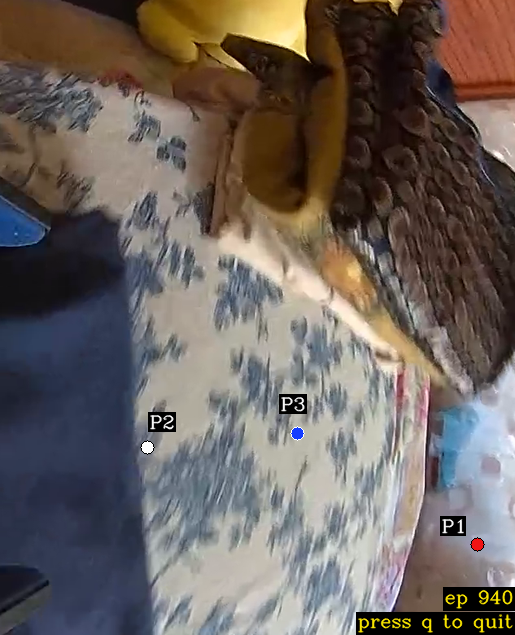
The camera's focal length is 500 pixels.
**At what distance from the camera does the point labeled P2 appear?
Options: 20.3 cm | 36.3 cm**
20.3 cm

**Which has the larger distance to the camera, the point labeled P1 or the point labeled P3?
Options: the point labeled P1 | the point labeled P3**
the point labeled P1

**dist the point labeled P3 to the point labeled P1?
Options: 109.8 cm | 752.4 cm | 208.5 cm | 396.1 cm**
208.5 cm

